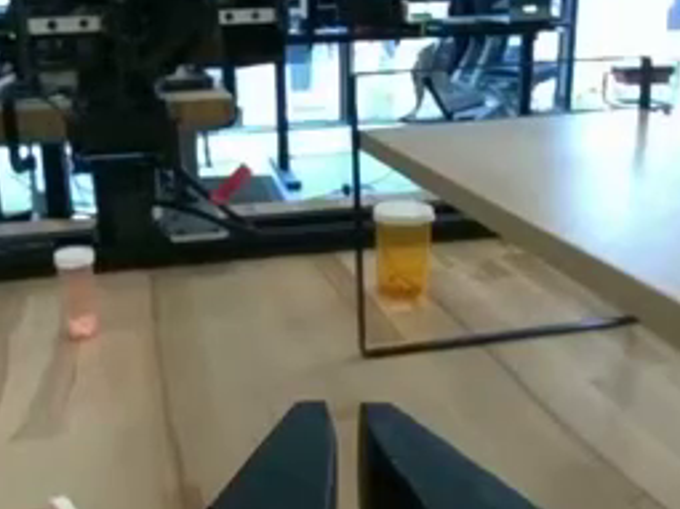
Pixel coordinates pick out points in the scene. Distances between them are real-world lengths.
Q: What is the direct line distance between the point at (228, 345) and the point at (169, 489)?
A: About 174 millimetres
Q: quick q: the point at (561, 353) under 240 millimetres from the cam? Return a boolean.
A: False
Q: what is the distance from camera to the point at (516, 337) minus the distance to the point at (169, 489)
A: About 172 millimetres
